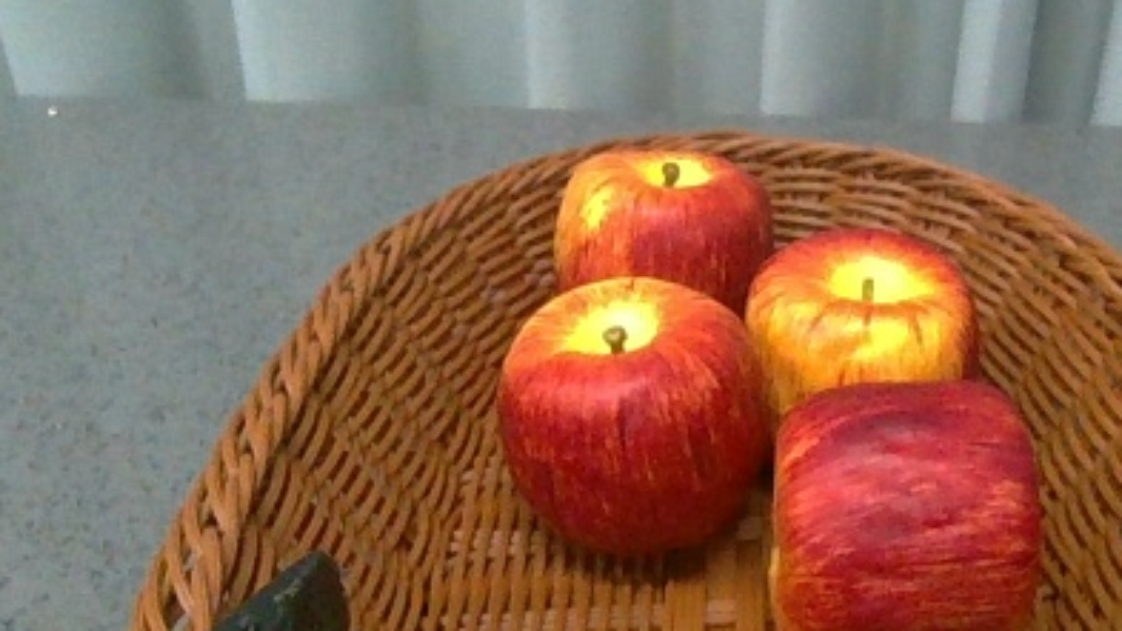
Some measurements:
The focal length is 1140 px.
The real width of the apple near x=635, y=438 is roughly 65 millimetres.
